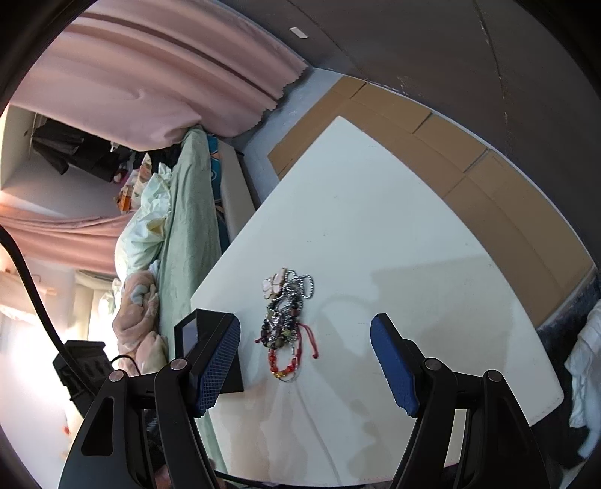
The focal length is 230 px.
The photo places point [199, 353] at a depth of 8 cm.
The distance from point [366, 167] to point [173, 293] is 57 cm.
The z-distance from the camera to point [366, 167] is 21 cm.
